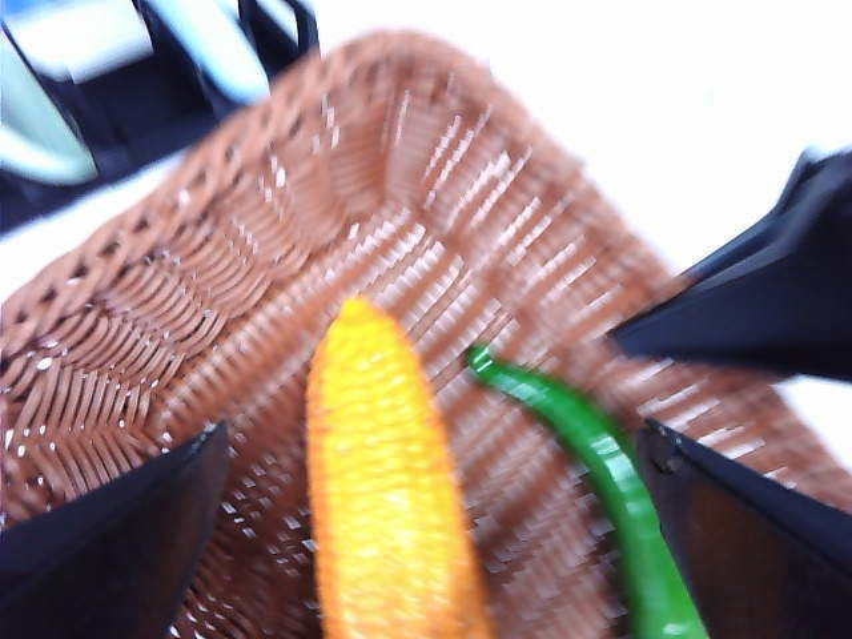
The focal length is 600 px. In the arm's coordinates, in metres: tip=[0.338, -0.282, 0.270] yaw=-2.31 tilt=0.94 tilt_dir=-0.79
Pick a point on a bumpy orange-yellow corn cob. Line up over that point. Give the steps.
Bumpy orange-yellow corn cob: at (397, 569)
Where the gripper would land: (424, 527)
Offset right in the image: about -0.008 m
Offset up in the image: about -0.012 m
Image right, in the arm's axes = (cos(yaw), sin(yaw)) = (cos(-2.31), sin(-2.31)) = (-0.674, -0.739)
Image up, in the arm's axes = (-sin(yaw), cos(yaw)) = (0.739, -0.674)
Move = offset right * image right + offset up * image up = -0.008 * (-0.674, -0.739) + (-0.012) * (0.739, -0.674) = (-0.003, 0.014) m
Goal = tip + move = (0.338, -0.282) + (-0.003, 0.014) = (0.335, -0.268) m
Length of the move = sqrt((-0.003)^2 + 0.014^2) = 0.014 m
Lined up before moving (within 0.02 m)? 0.014 < 0.02, so yes
